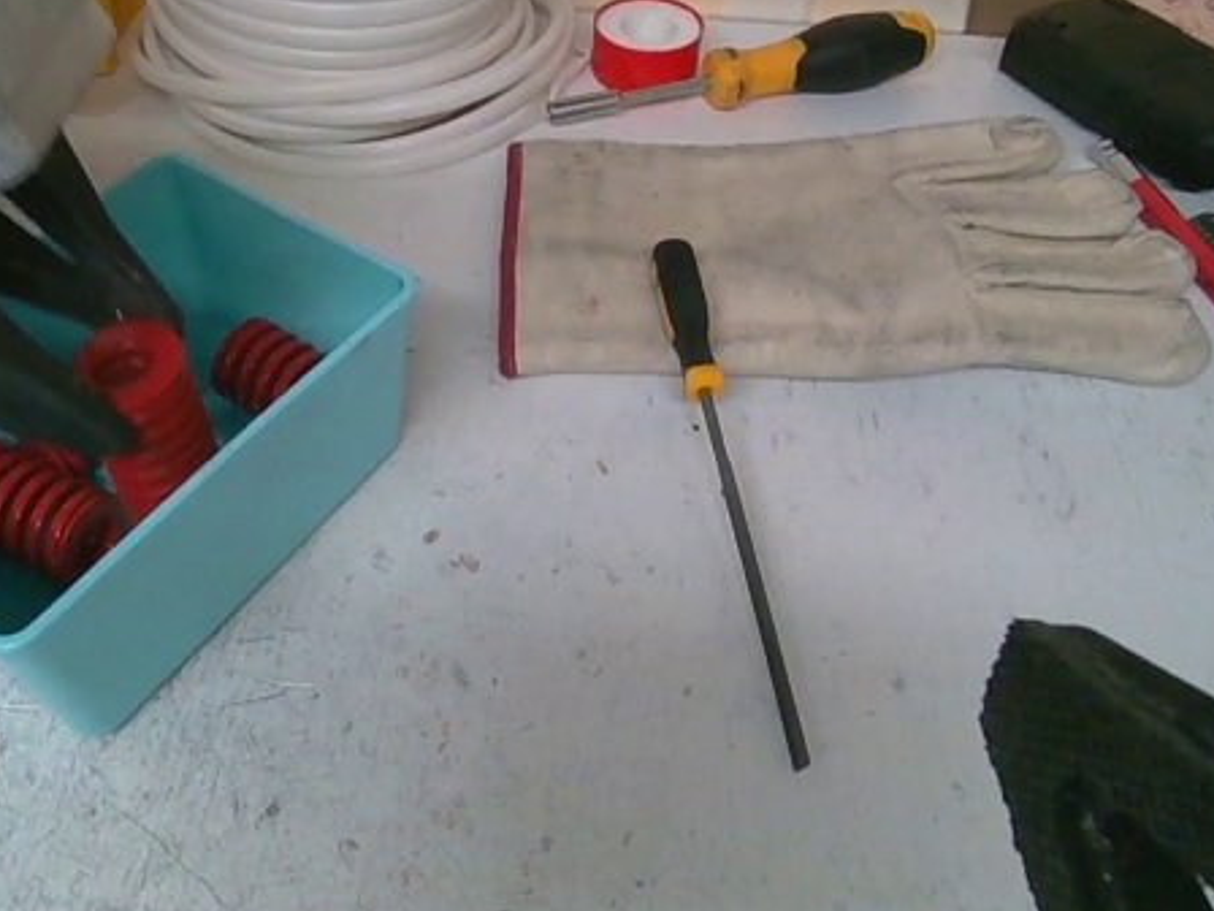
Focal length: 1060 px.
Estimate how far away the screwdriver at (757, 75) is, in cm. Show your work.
Actual size ≈ 17.1 cm
Edges: (565, 124), (933, 32)
Size in pixels = √((933 − 565)² + (124 − 32)²) = 379 px
Distance from the camera = focal length × actual size ÷ size in pixels = 1060 × 17.1 ÷ 379 = 47.8 cm
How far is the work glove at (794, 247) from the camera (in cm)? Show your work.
Actual size ≈ 24.5 cm
Edges: (505, 244), (1185, 253)
Size in pixels = √((1185 − 505)² + (253 − 244)²) = 680 px
Distance from the camera = focal length × actual size ÷ size in pixels = 1060 × 24.5 ÷ 680 = 38.2 cm
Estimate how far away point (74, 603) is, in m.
0.230
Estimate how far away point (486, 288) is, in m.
0.398
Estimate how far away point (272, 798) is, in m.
0.269
